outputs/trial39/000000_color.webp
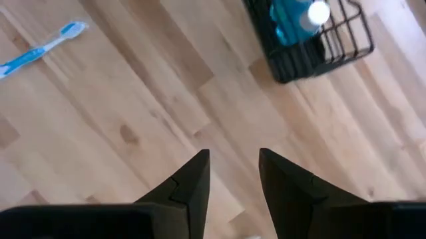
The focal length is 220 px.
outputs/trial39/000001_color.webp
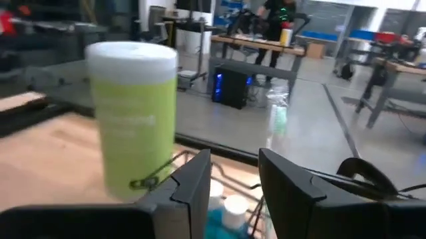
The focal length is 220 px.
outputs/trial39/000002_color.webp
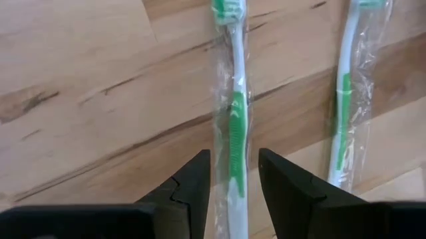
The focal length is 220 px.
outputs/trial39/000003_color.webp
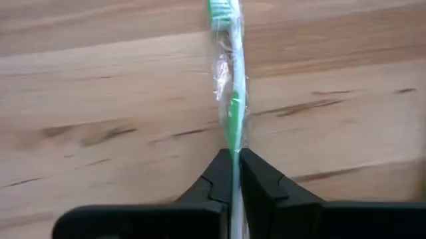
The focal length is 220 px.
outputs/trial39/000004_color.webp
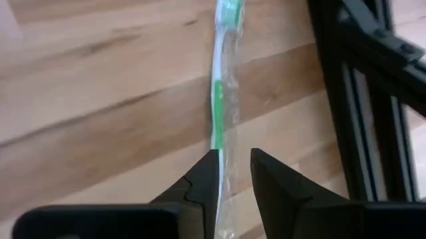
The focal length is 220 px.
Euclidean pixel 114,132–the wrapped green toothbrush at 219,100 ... 7 cm.
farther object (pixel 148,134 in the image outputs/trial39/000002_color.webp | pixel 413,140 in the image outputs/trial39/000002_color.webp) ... Pixel 413,140 in the image outputs/trial39/000002_color.webp.
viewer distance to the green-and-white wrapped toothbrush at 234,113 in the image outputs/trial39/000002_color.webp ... 12 cm.
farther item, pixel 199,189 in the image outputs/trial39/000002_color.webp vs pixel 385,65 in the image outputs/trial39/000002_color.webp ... Pixel 385,65 in the image outputs/trial39/000002_color.webp.
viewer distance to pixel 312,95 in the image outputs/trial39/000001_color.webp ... 367 cm.
